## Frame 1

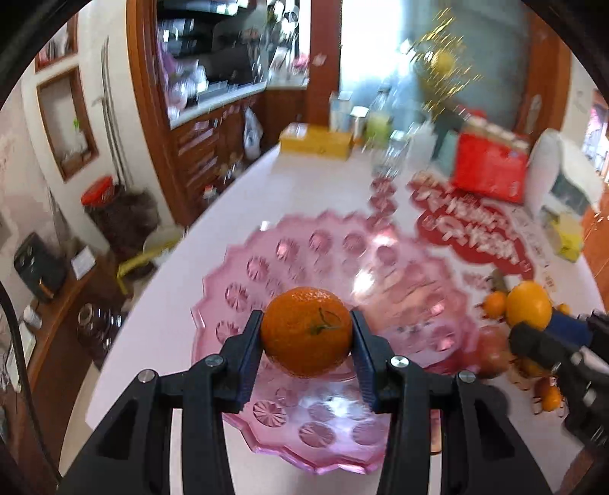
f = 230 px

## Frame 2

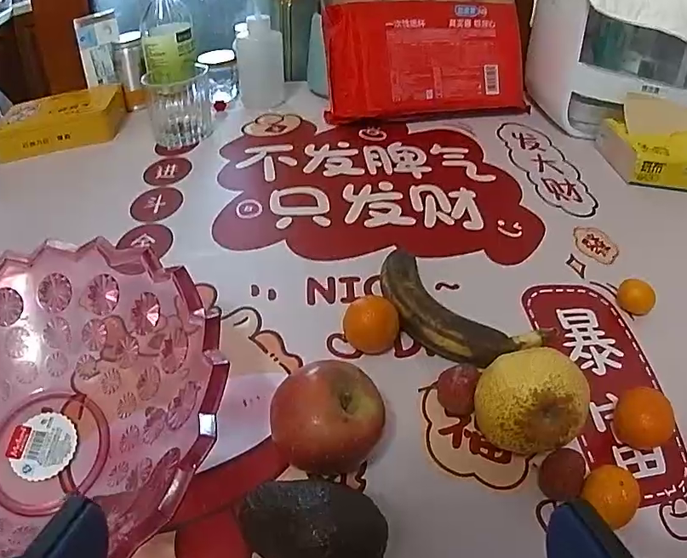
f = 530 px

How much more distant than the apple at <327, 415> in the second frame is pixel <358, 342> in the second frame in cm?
8.6 cm behind.
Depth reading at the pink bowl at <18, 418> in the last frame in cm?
31.1 cm from the camera.
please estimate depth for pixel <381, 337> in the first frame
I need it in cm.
About 9.1 cm from the camera.
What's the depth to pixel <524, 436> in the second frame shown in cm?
Approximately 28.0 cm.
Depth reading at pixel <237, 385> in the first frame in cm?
Roughly 6.8 cm.
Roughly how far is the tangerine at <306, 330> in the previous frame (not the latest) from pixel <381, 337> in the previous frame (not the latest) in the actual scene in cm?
Roughly 3.2 cm.
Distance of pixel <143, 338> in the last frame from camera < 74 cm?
yes
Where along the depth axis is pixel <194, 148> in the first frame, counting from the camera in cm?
It's about 117.8 cm away.
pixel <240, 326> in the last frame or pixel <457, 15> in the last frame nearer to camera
That would be pixel <240, 326> in the last frame.
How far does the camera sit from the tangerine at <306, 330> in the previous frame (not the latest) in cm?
Close to 9.2 cm.
